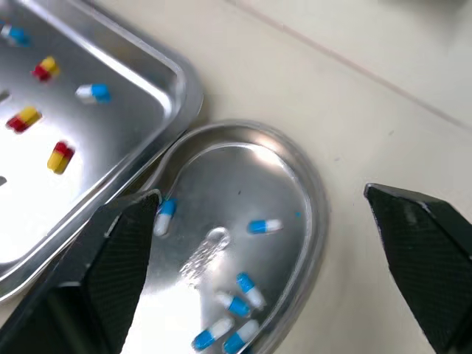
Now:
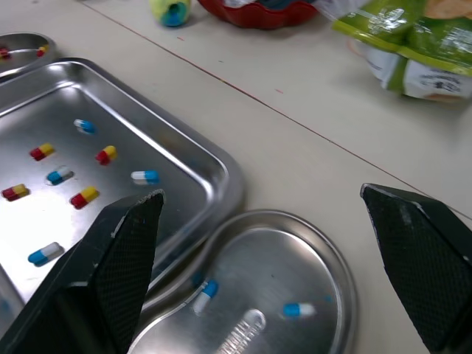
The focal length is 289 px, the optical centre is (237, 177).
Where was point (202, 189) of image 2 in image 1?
[157, 102]
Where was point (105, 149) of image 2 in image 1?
[43, 62]
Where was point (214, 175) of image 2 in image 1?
[171, 85]
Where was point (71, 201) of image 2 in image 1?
[8, 126]
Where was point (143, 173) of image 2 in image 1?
[90, 90]
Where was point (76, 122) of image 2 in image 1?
[4, 31]
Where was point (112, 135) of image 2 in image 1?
[49, 44]
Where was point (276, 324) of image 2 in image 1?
[241, 242]
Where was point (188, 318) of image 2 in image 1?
hidden
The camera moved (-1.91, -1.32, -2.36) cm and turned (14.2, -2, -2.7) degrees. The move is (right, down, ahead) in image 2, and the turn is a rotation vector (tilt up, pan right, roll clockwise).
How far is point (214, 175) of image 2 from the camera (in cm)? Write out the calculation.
In image 1: (171, 85)
Lens distortion: small
With the camera's turn undone = (171, 85) rotated by (-14.2, 2, 2.7) degrees = (187, 157)
Disparity in x = 187 - 214 = -27 px
Pixels from centre = 187 - 237 = -50 px
Depth = (focal length × move right - pixels from centre × move ahead) / disparity = (289 × (-1.91) - (-50) × (-2.36)) / (-27) = (-551.99 - 118) / (-27) = -669.99 / (-27) = 24.8 cm
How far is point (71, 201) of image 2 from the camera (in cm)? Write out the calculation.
In image 1: (8, 126)
Lens distortion: small
With the camera's turn undone = (8, 126) rotated by (-14.2, 2, 2.7) degrees = (28, 189)
Disparity in x = 28 - 71 = -43 px
Pixels from centre = 28 - 237 = -209 px
Depth = (focal length × move right - pixels from centre × move ahead) / disparity = (289 × (-1.91) - (-209) × (-2.36)) / (-43) = (-551.99 - 493.24) / (-43) = -1045.23 / (-43) = 24.3 cm
